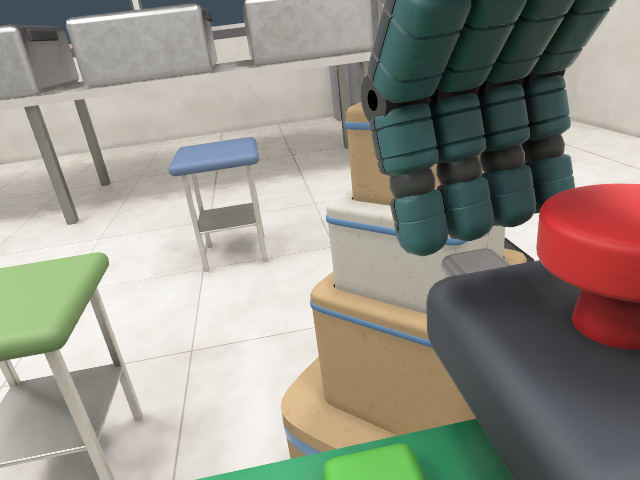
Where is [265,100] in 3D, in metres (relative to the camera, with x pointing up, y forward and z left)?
(1.464, 4.936, 0.572)

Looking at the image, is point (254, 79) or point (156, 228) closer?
point (156, 228)

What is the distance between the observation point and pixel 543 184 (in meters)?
0.255

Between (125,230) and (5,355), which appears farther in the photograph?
(125,230)

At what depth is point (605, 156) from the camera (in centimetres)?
288.2

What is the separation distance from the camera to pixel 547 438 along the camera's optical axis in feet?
0.544

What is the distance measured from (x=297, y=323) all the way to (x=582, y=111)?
3184 mm

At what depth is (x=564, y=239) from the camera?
0.590 feet

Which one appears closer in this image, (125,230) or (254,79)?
(125,230)

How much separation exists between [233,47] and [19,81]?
2512 millimetres

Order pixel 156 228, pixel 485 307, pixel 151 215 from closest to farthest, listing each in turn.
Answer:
pixel 485 307 < pixel 156 228 < pixel 151 215

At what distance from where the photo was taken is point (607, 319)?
0.641 ft

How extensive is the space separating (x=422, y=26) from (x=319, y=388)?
96.4 cm

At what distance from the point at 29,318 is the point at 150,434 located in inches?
21.02

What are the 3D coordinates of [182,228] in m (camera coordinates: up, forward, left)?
(0.063, 2.588, 0.756)

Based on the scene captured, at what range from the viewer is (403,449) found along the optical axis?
19.6cm

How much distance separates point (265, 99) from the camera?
4932 millimetres

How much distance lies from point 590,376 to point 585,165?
3017 millimetres

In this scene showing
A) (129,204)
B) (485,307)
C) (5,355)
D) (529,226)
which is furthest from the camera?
(129,204)

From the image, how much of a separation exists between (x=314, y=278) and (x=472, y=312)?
5.542 ft

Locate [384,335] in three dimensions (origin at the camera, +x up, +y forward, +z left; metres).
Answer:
(-0.167, 0.821, -0.113)

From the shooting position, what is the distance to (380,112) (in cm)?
22.0

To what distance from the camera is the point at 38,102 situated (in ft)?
8.334
